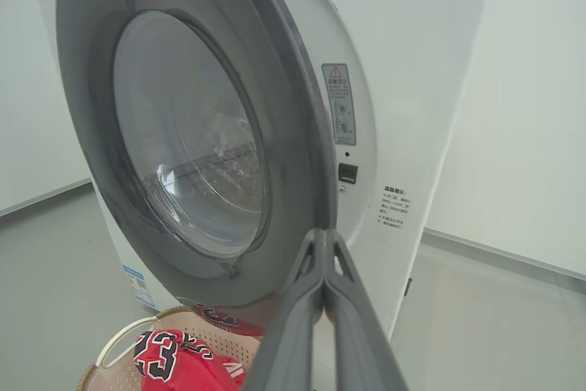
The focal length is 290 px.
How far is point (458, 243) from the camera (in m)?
0.98
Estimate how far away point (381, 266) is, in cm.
32.0
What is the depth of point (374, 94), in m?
0.24
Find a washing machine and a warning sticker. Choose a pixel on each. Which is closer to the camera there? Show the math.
Washing machine: at (264, 107), depth ≈ 20.1 cm
Warning sticker: at (334, 71), depth ≈ 26.0 cm
Compare the depths: 20.1 < 26.0
Answer: washing machine
